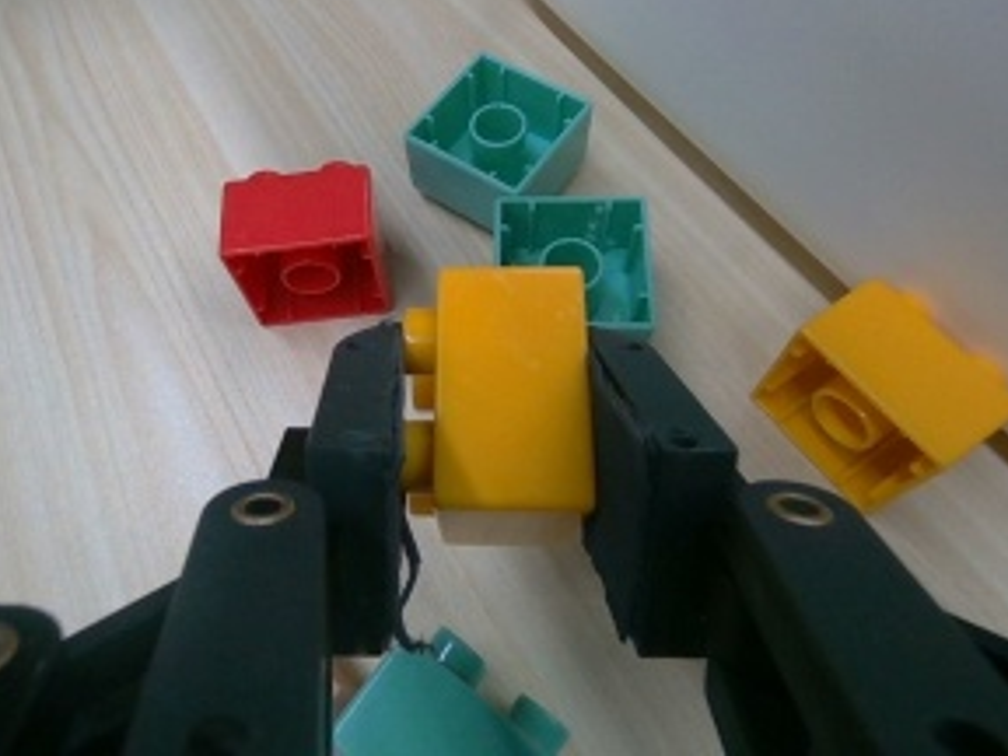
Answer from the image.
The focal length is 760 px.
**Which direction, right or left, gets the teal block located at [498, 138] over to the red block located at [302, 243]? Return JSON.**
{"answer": "left"}

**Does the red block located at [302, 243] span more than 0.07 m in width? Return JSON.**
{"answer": false}

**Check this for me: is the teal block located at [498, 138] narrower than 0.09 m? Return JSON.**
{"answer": true}

